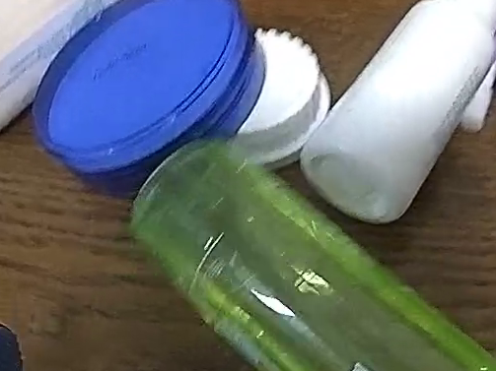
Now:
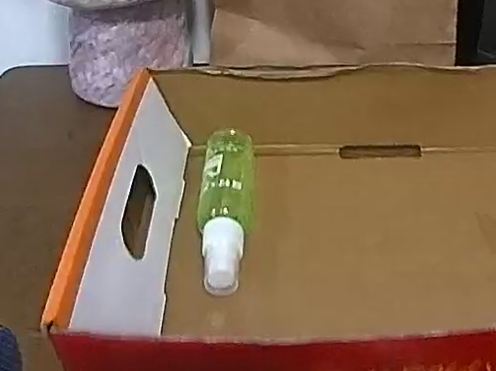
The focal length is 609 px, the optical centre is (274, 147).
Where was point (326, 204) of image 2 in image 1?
out of view
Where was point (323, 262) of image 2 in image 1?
out of view
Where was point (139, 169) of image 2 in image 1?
out of view
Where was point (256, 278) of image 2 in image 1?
out of view
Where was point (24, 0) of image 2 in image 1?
out of view
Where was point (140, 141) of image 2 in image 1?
out of view
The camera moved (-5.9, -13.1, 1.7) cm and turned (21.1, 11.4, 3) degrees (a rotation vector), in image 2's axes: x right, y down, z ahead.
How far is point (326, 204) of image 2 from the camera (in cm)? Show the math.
Match in image 1: out of view, so can't triangulate
Estimated depth: about 37.6 cm
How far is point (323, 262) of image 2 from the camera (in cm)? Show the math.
Match in image 1: out of view, so can't triangulate
Estimated depth: about 33.2 cm
